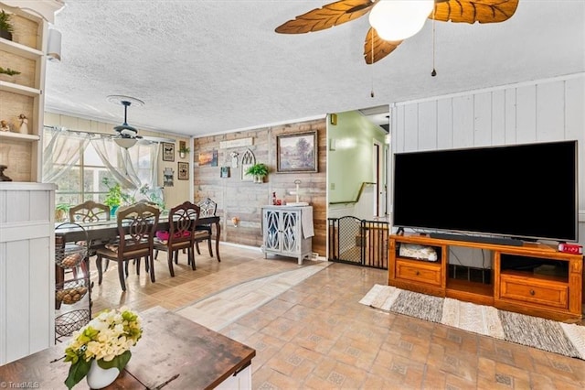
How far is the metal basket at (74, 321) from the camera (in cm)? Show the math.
Opposite edges: (55, 330), (89, 314)
Actual size ≈ 29.8 cm
Size in the image = √((89 - 55)² + (330 - 314)²) = 38 px
Focal length ≈ 270 px
Depth = focal length · actual size / size in the image = 270 · 29.8 / 38 = 211.7 cm
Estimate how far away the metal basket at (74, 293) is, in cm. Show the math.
Opposite edges: (55, 291), (88, 291)
Actual size ≈ 25.1 cm
Size in the image = 88 - 55 = 33 px
Depth = focal length · actual size / size in the image = 270 · 25.1 / 33 = 205.4 cm
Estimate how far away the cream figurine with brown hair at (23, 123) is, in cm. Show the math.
Opposite edges: (23, 113), (23, 134)
Actual size ≈ 12.3 cm
Size in the image = 134 - 113 = 21 px
Depth = focal length · actual size / size in the image = 270 · 12.3 / 21 = 158.1 cm
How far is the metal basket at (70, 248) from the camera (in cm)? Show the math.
Opposite edges: (72, 222), (72, 269)
Actual size ≈ 38.5 cm
Size in the image = 269 - 222 = 47 px
Depth = focal length · actual size / size in the image = 270 · 38.5 / 47 = 221.2 cm
